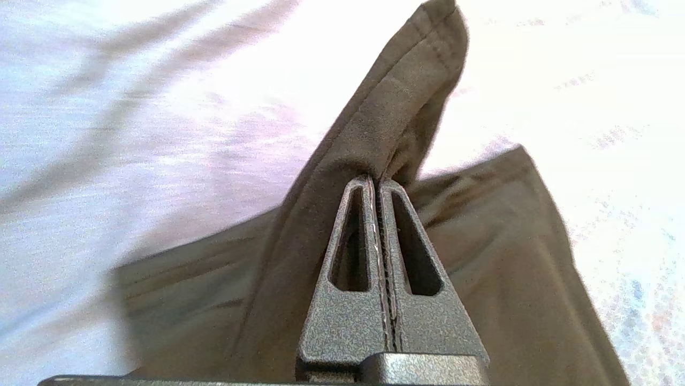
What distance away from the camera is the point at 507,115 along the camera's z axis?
271 millimetres

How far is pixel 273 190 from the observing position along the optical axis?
0.674ft

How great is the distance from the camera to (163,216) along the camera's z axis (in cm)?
18.4

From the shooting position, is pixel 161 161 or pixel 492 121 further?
pixel 492 121

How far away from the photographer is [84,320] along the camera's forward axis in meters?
0.16

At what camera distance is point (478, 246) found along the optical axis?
0.23 meters

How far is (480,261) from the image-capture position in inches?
8.82

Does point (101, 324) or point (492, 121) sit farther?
point (492, 121)

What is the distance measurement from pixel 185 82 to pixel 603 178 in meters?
0.32

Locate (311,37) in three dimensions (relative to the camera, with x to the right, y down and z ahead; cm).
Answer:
(-2.2, -11.3, 24.5)

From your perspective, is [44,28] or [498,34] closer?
[44,28]

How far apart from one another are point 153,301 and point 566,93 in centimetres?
34.1

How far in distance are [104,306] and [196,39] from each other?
0.16m

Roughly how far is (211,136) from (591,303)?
0.27m

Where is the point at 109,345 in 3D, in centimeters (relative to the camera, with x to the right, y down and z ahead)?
(-11.0, 6.9, 16.2)

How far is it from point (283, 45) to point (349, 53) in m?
0.05

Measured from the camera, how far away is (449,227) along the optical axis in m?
0.23

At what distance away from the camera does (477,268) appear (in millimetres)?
223

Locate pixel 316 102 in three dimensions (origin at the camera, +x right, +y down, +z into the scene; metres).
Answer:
(-0.018, -0.063, 0.231)

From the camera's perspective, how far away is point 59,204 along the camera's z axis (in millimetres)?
171

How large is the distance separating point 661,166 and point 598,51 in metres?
0.12
